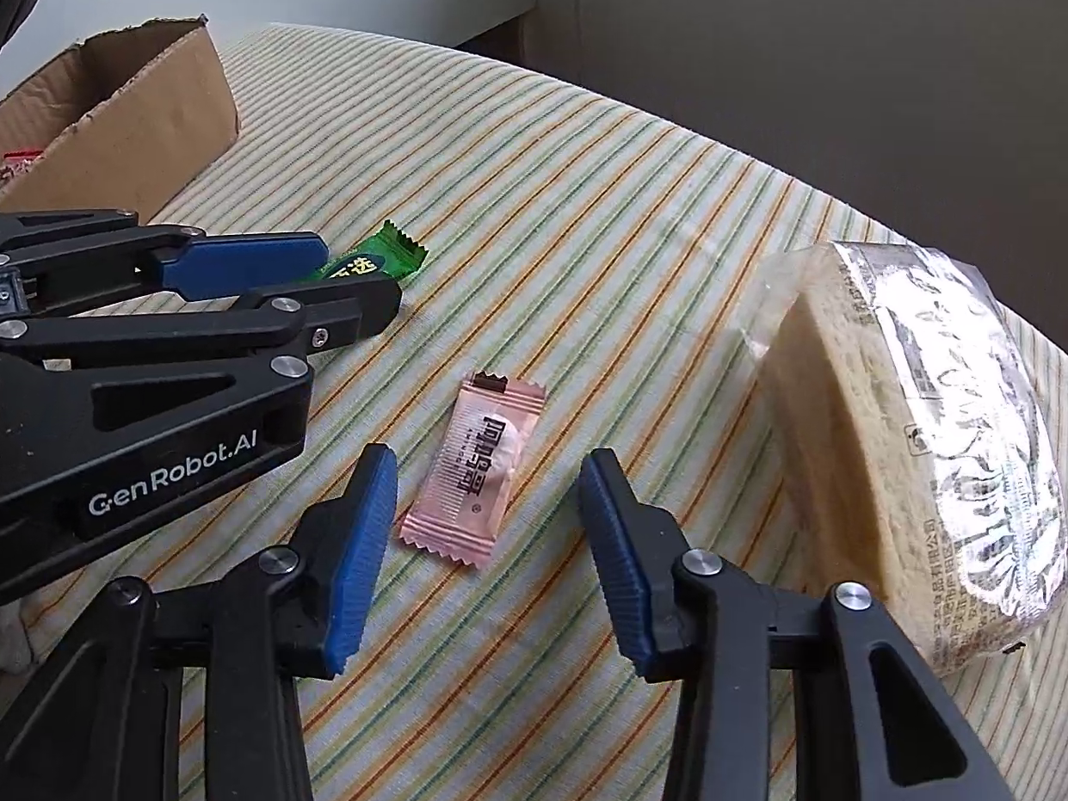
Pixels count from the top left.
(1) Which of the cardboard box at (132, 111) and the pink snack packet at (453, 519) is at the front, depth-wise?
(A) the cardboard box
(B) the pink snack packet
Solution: B
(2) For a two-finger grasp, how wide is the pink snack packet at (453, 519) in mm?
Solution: 19 mm.
